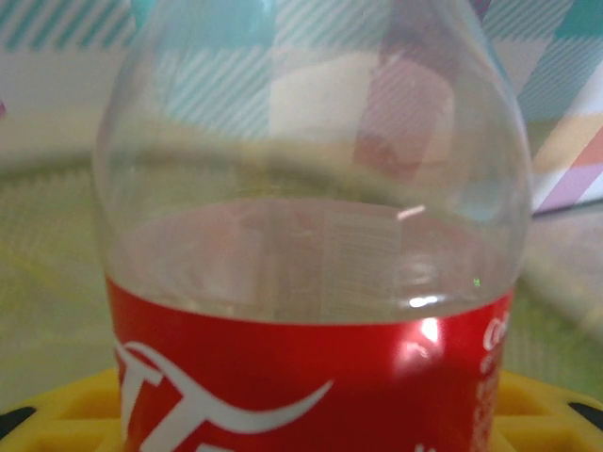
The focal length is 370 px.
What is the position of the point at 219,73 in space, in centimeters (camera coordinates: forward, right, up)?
(26.8, -5.6, 11.1)

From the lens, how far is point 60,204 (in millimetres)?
121

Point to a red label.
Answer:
(311, 377)

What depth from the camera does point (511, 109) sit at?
38.2cm

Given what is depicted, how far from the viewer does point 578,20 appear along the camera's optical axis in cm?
32.7

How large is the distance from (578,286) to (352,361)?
0.554 metres

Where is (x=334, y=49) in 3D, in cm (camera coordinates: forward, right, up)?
(29.0, 3.0, 14.0)

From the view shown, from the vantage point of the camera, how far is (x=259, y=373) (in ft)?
0.158

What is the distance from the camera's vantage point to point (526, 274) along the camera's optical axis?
474mm

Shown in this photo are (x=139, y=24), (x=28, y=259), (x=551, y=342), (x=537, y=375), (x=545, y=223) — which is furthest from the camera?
(x=545, y=223)

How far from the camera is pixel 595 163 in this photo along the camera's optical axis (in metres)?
0.524

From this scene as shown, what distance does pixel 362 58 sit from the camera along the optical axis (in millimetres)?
298

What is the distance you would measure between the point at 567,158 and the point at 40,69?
586 mm

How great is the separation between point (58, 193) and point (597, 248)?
0.650 m

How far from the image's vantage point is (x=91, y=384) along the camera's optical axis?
67mm

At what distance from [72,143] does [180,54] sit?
0.169 meters

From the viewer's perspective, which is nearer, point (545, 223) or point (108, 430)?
point (108, 430)
